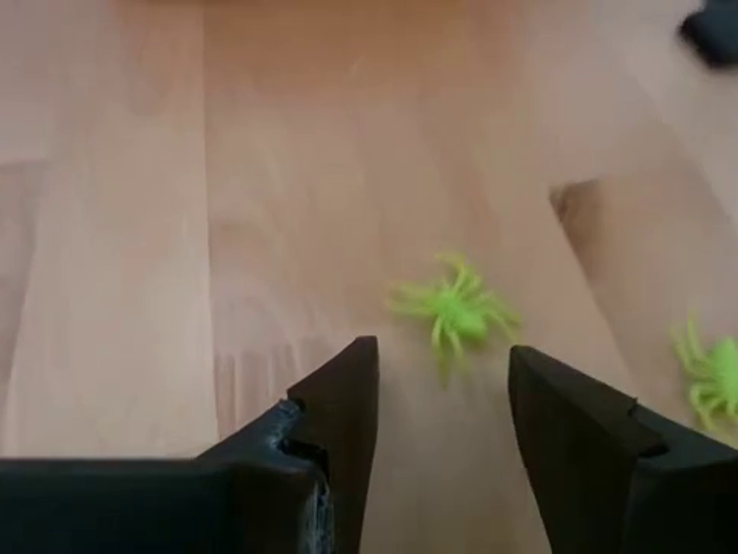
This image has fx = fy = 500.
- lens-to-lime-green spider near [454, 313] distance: 11.4 centimeters
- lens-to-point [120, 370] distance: 11.2 centimeters
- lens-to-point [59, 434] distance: 10.6 centimeters
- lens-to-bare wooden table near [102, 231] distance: 13.3 centimeters
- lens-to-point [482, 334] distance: 11.1 centimeters
